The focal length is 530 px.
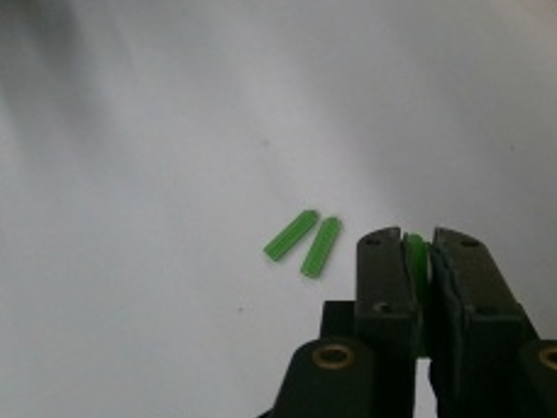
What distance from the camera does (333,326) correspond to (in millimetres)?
82

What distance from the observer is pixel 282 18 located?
26.5 centimetres

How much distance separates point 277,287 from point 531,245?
0.099 m

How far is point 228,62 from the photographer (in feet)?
0.866

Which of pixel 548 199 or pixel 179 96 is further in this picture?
pixel 179 96

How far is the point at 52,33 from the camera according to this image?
0.305 meters

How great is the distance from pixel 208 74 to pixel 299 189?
79mm

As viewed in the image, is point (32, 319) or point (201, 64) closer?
point (32, 319)

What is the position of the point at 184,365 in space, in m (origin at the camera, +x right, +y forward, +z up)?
(-0.035, 0.211, -0.061)

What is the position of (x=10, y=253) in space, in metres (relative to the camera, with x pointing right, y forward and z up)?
(-0.117, 0.256, -0.020)

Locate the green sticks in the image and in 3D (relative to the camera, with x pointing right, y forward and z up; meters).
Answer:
[321,248], at (0.018, 0.210, -0.016)

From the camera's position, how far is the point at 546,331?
0.175 metres

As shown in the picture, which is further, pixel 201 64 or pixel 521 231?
pixel 201 64

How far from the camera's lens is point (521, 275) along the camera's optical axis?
0.185m

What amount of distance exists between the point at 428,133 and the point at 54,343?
177 mm

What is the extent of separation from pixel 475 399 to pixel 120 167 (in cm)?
21.7

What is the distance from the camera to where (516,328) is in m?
0.068

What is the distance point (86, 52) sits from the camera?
0.292 metres
